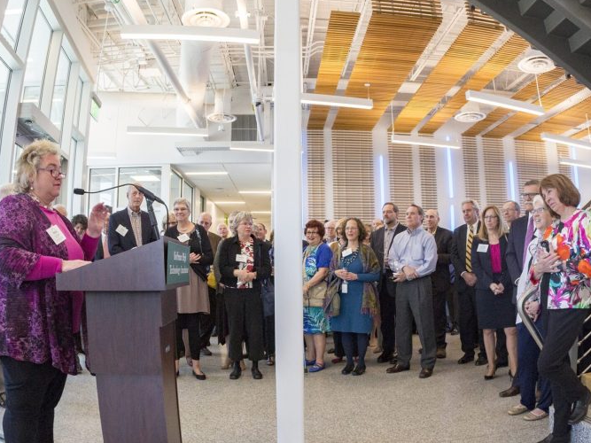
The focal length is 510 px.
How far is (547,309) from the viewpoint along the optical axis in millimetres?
2741

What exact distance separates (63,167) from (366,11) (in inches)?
199

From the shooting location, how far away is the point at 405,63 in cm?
795

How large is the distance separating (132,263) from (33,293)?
19.4 inches

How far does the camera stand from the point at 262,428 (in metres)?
3.11

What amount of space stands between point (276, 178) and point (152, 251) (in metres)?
1.11

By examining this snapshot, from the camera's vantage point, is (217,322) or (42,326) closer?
(42,326)

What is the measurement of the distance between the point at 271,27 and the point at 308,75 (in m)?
1.95

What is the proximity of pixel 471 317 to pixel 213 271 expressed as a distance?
8.30 ft

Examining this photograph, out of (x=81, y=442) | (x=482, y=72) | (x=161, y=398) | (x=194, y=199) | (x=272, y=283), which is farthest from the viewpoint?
(x=194, y=199)

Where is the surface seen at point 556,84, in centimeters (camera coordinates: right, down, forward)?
(476, -250, 906)

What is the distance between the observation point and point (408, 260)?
4524 millimetres

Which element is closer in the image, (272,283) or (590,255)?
(590,255)

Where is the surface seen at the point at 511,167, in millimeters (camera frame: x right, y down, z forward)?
(5386, -1339, 12410)

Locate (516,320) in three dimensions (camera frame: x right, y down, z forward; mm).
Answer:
(1670, 744, 3781)

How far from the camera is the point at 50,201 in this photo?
2.23 meters

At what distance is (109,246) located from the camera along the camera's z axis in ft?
14.1

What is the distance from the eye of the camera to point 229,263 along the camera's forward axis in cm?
465

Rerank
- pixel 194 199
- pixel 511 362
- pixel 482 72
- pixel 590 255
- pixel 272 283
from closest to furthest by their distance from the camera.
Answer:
pixel 590 255
pixel 511 362
pixel 272 283
pixel 482 72
pixel 194 199

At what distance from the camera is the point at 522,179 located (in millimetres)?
12349

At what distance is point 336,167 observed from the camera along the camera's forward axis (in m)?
11.7

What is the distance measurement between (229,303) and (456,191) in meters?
8.78

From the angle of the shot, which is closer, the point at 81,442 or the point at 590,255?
the point at 590,255
